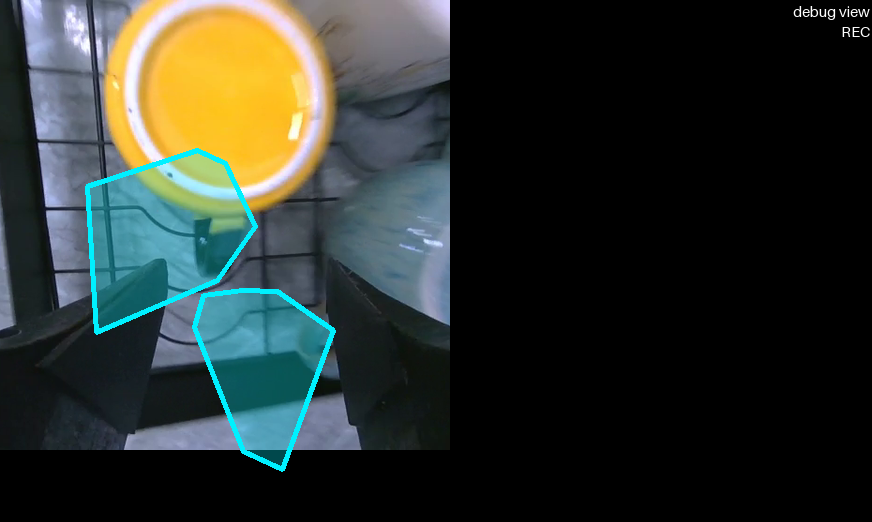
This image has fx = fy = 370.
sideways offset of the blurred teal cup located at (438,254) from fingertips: Right: 3in
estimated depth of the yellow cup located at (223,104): 5in
